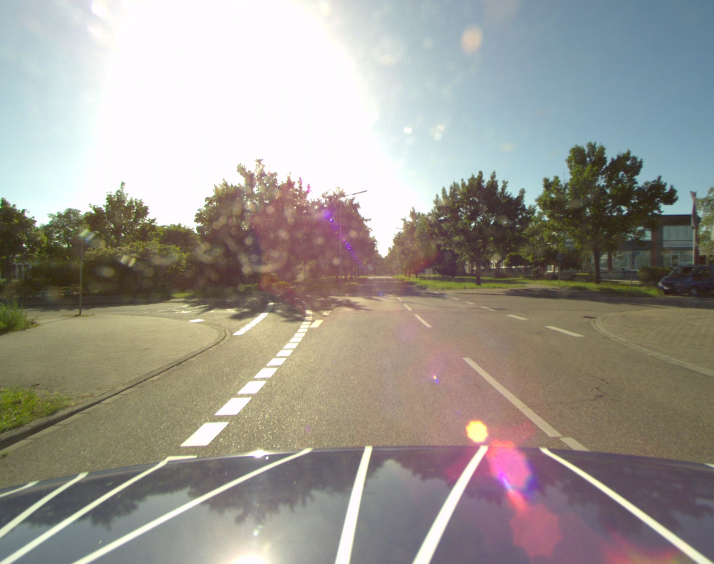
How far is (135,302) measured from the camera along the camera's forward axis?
21.0m

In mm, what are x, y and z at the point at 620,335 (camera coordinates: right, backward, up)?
(7016, -8833, -1428)

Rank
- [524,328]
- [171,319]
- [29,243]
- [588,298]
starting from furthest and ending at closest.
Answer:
[29,243], [588,298], [171,319], [524,328]

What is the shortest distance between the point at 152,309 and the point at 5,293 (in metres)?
14.5

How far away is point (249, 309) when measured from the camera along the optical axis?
53.5 feet

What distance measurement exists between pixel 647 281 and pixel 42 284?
44.1 meters

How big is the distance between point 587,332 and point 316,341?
7648 mm

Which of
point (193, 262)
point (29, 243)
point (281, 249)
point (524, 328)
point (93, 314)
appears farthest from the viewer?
point (281, 249)

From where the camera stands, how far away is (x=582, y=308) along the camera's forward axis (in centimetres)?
1590

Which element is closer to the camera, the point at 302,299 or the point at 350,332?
the point at 350,332

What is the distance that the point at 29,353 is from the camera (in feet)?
24.9

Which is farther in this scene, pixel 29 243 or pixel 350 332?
pixel 29 243

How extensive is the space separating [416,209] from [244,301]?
5007 cm

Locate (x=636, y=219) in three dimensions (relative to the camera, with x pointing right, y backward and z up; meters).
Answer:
(21.66, -25.48, 4.82)

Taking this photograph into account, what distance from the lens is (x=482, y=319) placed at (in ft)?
40.4

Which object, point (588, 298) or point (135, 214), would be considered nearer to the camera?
point (588, 298)

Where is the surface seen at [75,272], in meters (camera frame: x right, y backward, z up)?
(-17.56, -21.97, 0.59)

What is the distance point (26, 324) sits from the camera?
10532 millimetres

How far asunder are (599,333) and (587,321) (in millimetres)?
2620

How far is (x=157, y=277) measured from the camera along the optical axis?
24.7 m

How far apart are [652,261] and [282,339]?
5633 centimetres

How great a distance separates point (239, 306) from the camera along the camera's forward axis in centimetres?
1780

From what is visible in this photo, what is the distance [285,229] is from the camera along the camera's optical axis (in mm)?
36676
